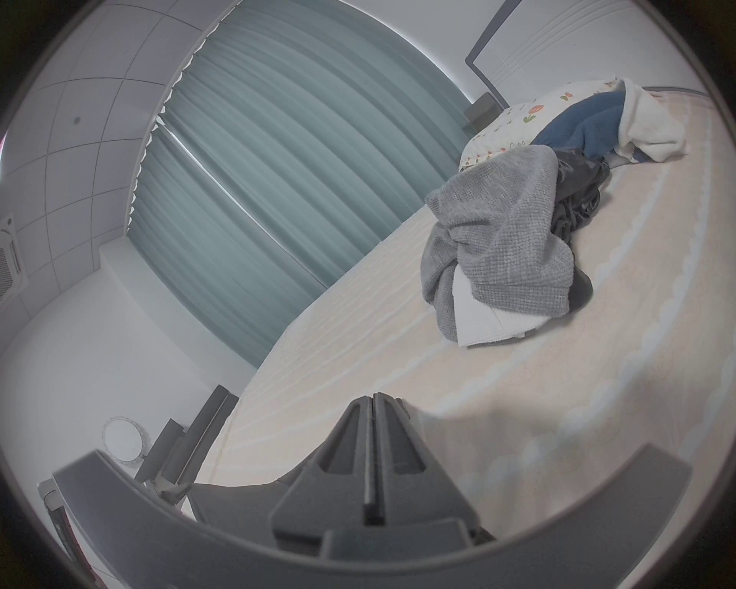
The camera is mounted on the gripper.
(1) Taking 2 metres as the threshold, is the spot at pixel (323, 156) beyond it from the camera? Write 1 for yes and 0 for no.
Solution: 0
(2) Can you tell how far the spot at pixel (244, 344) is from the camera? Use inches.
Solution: 80.1 inches
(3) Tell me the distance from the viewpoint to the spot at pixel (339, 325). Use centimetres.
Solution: 58.5 centimetres
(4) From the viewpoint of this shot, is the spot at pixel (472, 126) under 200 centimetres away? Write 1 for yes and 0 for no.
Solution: 1
